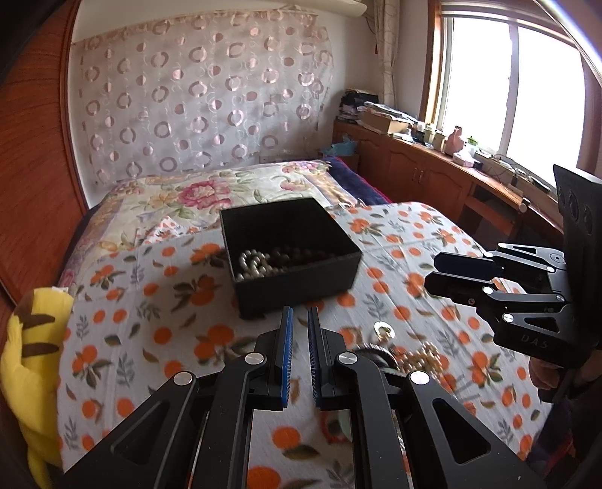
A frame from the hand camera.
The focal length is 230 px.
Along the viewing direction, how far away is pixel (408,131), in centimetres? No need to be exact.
Approx. 152 cm.
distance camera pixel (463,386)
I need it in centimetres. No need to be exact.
Approx. 16 cm.
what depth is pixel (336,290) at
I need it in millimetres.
Approx. 245 mm.
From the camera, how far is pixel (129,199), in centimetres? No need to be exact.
Approx. 90 cm.
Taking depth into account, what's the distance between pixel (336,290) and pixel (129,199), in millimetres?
Approx. 1160 mm.
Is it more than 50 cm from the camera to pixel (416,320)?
No.
